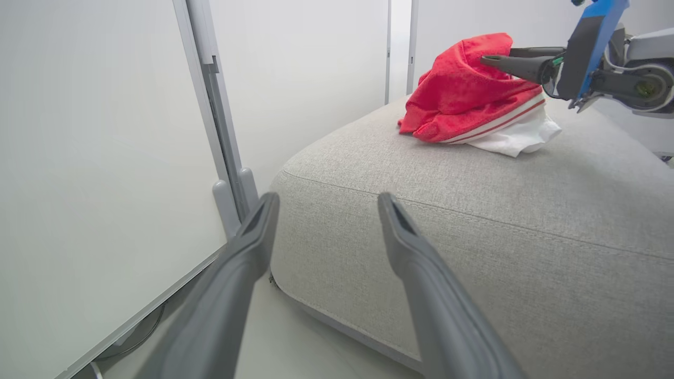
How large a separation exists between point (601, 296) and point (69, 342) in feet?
2.283

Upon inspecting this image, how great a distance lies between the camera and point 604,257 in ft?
0.682

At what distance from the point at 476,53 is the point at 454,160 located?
5.48 inches

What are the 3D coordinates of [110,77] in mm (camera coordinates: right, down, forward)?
(-350, -162, 384)

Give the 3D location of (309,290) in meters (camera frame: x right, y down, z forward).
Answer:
(-0.042, 0.175, 0.411)

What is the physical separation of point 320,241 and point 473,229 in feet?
0.620

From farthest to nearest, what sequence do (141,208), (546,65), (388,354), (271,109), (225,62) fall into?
(271,109) → (225,62) → (141,208) → (388,354) → (546,65)

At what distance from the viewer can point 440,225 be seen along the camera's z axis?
10.69 inches

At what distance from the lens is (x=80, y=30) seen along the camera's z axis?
341 mm

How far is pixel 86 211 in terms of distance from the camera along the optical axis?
0.385 meters

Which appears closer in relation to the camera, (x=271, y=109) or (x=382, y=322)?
(x=382, y=322)

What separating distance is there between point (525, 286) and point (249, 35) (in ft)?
2.266

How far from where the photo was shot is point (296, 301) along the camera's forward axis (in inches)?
17.70

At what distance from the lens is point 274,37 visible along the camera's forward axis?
668 mm

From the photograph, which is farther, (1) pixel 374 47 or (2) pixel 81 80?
(1) pixel 374 47

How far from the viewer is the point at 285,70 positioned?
2.399 feet

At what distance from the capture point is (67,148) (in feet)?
1.159

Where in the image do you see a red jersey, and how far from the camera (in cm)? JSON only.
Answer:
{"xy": [464, 89], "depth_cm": 32.2}
